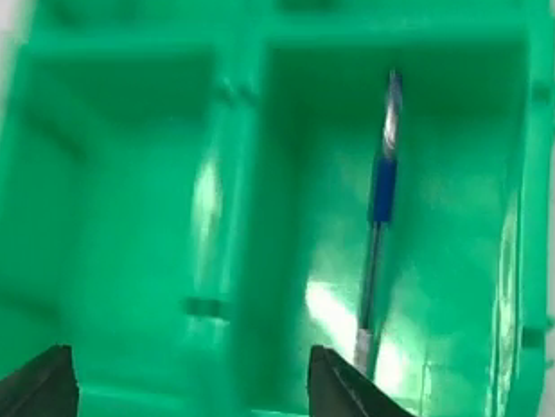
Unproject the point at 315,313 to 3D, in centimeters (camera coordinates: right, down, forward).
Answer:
(1.8, 5.0, 33.5)

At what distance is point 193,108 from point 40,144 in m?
0.08

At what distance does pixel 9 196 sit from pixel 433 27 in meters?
0.20

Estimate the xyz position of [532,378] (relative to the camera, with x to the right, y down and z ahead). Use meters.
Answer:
(0.085, 0.057, 0.239)

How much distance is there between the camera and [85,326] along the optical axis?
0.36 metres

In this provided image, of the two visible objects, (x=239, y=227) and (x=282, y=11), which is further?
(x=282, y=11)

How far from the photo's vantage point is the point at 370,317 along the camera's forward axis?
12.53 inches

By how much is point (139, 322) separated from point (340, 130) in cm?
14.0

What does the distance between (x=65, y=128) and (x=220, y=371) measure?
0.17 m

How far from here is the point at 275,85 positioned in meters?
0.31

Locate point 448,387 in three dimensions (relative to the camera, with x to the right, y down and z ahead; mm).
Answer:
(74, 79, 310)

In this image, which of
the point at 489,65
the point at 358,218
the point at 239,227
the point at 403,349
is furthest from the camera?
the point at 358,218

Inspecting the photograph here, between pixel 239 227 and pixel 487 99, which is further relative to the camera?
pixel 487 99

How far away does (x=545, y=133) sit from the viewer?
0.26 meters

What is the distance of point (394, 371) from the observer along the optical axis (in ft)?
1.04

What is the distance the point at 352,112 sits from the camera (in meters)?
0.35

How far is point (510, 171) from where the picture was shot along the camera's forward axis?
0.31m

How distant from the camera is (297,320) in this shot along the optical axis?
33.5 cm

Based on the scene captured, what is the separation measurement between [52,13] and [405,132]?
0.18m

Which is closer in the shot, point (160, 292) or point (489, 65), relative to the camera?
point (489, 65)

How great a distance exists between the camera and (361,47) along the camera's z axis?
0.982 feet

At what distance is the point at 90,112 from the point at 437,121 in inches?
6.96

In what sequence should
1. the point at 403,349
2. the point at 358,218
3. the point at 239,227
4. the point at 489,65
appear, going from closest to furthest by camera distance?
the point at 239,227
the point at 489,65
the point at 403,349
the point at 358,218
